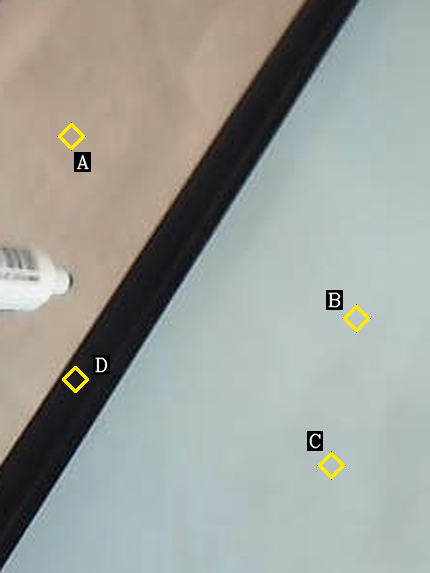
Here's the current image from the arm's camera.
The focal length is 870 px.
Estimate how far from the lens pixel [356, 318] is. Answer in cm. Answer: 42.3
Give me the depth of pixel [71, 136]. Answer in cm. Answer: 133.5
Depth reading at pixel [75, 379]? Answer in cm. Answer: 43.9
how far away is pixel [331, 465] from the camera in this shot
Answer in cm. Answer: 38.2
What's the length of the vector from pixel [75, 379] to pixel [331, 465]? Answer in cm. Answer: 13.9
